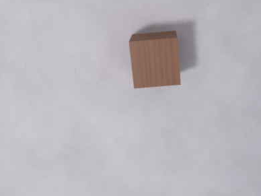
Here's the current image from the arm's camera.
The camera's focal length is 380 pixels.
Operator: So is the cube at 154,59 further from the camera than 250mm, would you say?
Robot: Yep
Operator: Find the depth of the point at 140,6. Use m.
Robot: ~0.419m
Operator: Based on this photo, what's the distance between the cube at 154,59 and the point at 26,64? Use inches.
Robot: ~6.2in
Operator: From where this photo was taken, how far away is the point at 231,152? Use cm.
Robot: ~46.6cm
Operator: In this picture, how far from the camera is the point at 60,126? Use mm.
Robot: ~471mm
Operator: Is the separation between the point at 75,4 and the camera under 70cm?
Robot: Yep
